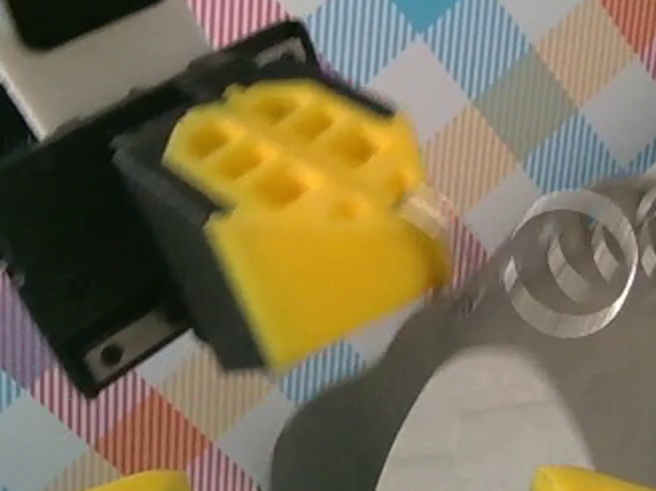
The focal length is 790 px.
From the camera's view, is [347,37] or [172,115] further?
[347,37]

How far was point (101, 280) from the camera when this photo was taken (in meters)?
0.190

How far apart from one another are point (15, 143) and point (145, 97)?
3.23 inches

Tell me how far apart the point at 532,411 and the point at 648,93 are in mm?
410

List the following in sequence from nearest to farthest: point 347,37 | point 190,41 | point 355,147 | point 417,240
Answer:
point 417,240 → point 355,147 → point 190,41 → point 347,37

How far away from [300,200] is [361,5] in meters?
0.659

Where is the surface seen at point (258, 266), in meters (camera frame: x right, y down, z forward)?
(-0.013, 0.004, 0.146)

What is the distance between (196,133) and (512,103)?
70.1cm

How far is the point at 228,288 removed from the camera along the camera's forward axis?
0.155 meters

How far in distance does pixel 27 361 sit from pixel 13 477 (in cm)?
12.4

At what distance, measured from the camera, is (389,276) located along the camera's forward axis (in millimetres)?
144

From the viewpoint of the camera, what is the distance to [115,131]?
0.182m

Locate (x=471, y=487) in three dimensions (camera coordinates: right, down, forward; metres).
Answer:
(0.113, 0.190, 0.626)

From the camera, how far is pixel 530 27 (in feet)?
2.643

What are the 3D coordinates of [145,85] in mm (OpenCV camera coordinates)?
(-45, -40, 197)

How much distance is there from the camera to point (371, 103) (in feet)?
0.565

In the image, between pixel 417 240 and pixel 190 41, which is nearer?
pixel 417 240

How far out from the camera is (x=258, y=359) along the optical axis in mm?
163

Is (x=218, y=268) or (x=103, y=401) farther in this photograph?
(x=103, y=401)

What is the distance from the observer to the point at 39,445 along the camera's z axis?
0.795 m

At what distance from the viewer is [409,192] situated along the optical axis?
0.148 metres

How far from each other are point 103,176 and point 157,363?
0.644m

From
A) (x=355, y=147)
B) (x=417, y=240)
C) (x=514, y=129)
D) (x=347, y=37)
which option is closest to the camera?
(x=417, y=240)
